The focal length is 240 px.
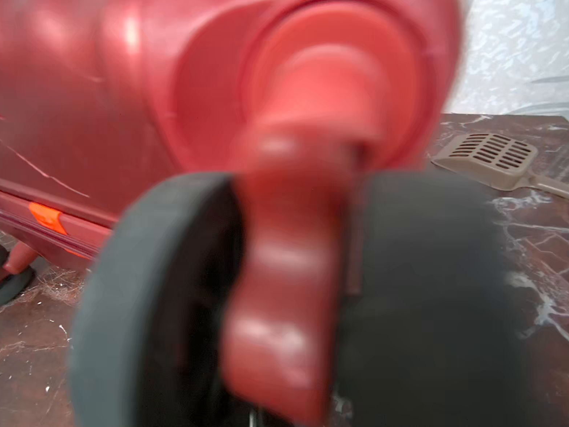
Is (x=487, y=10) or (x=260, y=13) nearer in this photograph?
(x=260, y=13)

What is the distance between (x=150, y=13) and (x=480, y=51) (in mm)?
556

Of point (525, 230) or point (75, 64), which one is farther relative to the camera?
point (525, 230)

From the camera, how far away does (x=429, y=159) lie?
40.8 centimetres

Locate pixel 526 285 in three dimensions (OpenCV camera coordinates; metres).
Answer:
(0.230, 0.065, 0.272)

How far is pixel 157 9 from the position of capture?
2.43 inches

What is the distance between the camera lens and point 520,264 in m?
0.288

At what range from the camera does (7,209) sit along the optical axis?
0.138 meters

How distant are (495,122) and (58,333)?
0.685 meters

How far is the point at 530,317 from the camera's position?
251mm

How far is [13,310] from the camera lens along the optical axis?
0.780ft

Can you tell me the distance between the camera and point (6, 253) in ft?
0.805

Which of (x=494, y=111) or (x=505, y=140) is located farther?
(x=494, y=111)

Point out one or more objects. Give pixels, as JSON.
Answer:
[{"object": "rubbery grey wheel", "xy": [143, 296]}]

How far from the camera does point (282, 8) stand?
2.41 inches

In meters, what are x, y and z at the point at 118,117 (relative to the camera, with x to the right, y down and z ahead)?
(-0.057, -0.031, 0.077)

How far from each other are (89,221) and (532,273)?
38.8 centimetres

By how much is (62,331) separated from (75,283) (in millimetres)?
55
